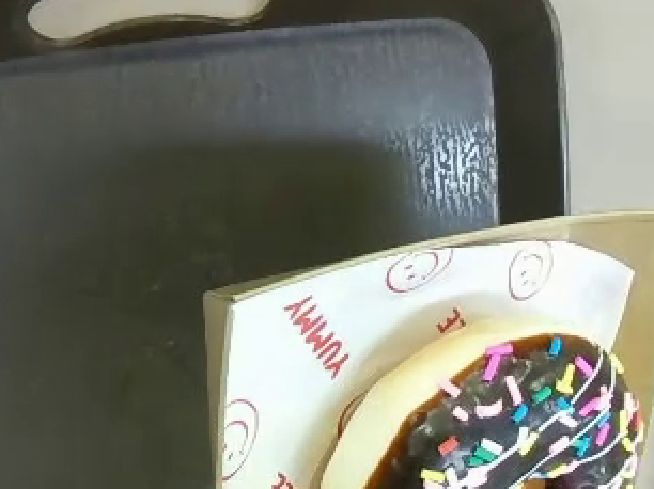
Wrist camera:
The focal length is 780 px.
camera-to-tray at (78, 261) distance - 11.3 in.
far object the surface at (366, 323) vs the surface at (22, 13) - The surface at (22, 13).
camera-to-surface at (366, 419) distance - 6.2 in.
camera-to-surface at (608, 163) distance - 12.6 in.
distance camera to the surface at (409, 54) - 11.5 in.
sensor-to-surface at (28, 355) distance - 11.4 in.
